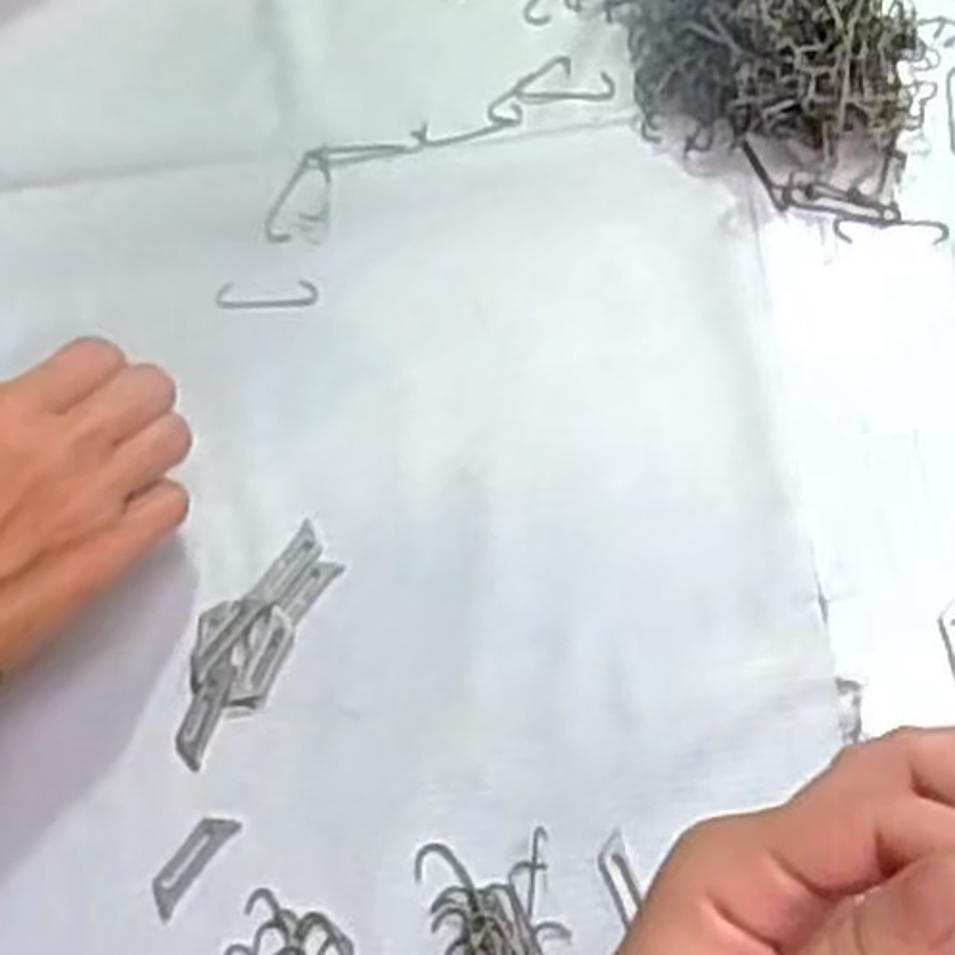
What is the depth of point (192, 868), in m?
0.448
